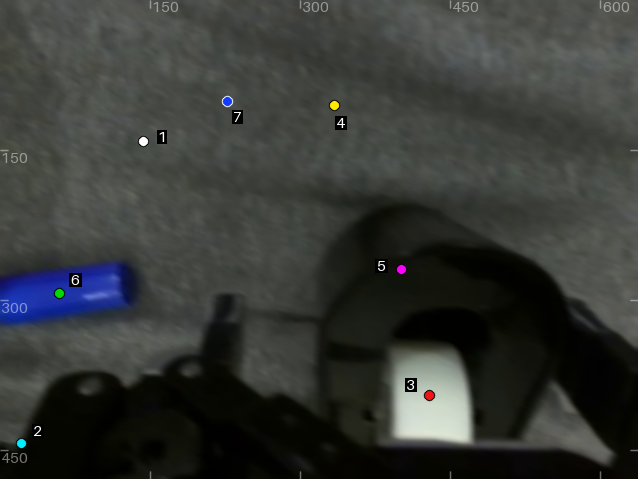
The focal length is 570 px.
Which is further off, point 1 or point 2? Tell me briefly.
Point 1 is deeper.
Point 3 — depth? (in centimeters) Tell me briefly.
14.8cm or so.
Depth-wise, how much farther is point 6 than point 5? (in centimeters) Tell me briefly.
Close to 5.5cm.
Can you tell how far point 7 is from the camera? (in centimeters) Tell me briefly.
It's about 18.9cm away.
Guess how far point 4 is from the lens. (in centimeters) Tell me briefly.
Somewhere near 19.1cm.
